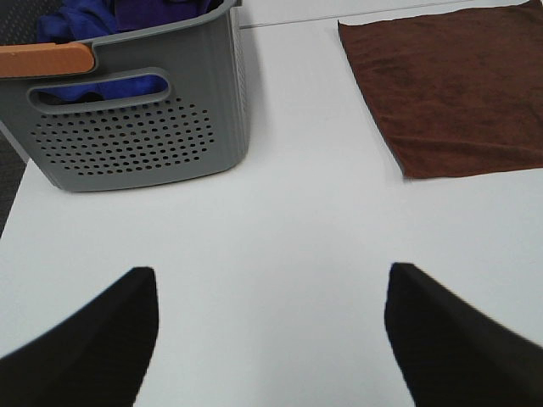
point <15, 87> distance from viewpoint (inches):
13.7
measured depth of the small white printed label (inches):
small white printed label not found
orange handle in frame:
yes
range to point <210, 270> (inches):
15.8
